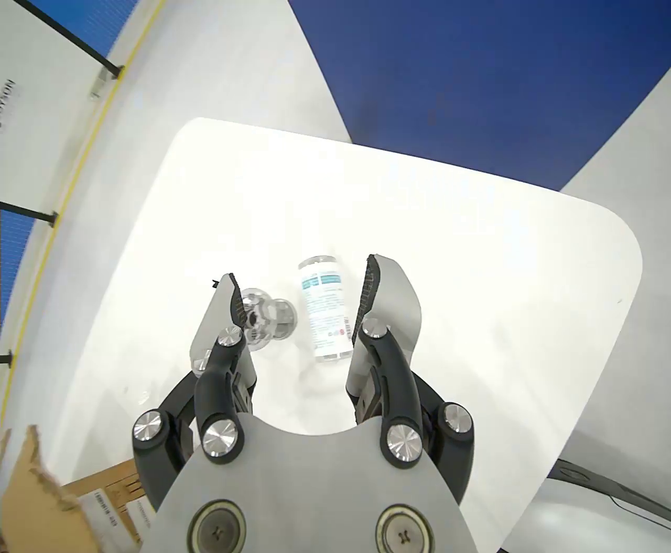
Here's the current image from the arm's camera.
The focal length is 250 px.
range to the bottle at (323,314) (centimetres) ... 21.8
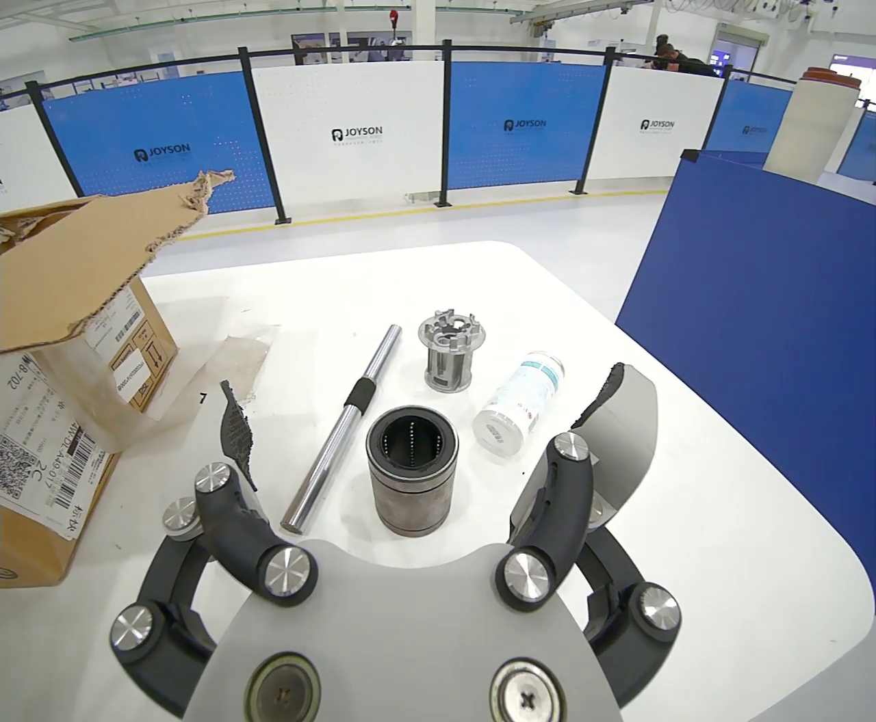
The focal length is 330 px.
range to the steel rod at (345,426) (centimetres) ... 25.7
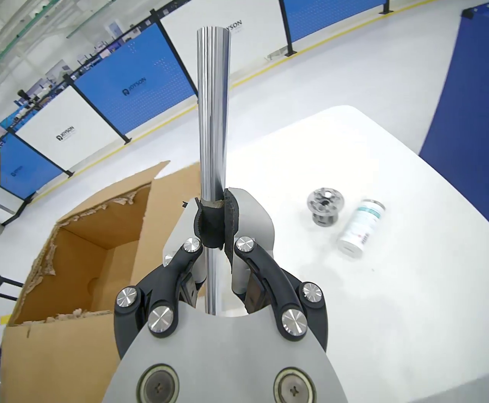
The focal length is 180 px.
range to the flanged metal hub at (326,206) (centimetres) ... 29.8
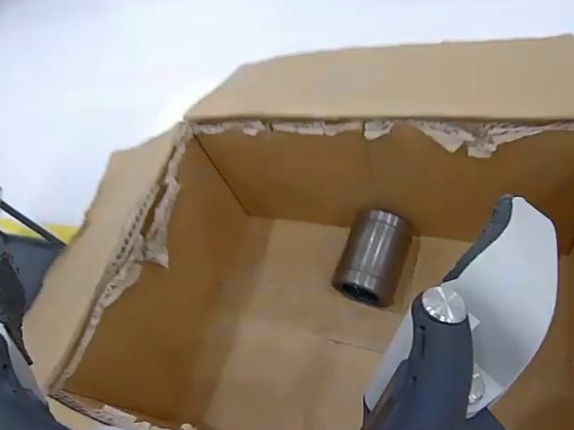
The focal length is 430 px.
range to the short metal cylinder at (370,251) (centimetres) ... 35.9
